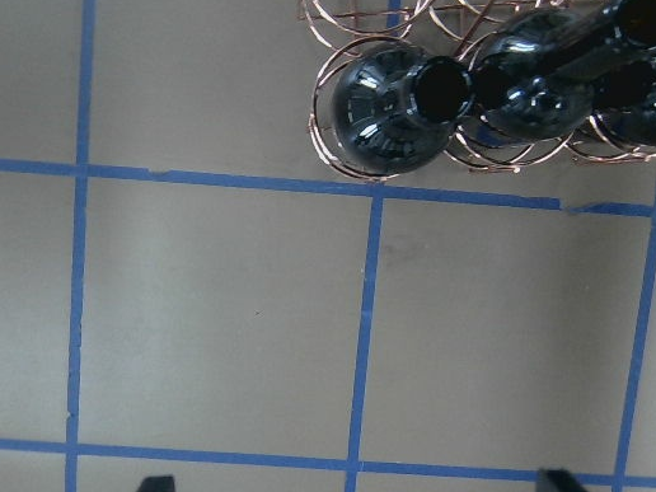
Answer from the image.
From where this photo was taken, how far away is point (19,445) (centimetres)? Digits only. 49
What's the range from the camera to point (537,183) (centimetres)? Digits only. 49
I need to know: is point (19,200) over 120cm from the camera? no
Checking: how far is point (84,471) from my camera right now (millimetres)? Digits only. 498
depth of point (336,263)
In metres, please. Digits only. 0.49
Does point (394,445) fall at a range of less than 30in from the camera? yes
